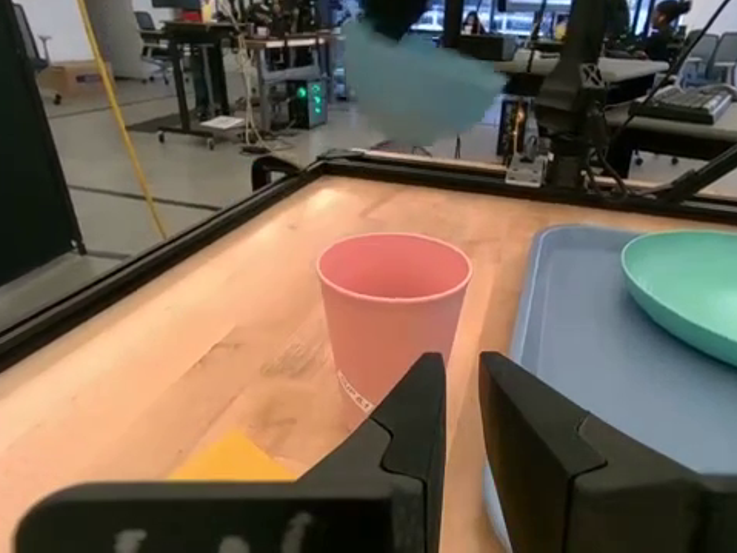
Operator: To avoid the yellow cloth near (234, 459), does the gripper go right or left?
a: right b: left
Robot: a
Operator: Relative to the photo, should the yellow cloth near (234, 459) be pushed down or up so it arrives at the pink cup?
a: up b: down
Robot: a
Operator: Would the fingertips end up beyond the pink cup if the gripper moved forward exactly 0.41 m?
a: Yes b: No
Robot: a
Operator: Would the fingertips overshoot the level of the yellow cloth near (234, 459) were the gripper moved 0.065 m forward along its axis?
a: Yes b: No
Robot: b
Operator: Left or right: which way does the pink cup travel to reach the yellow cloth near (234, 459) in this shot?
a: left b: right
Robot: a
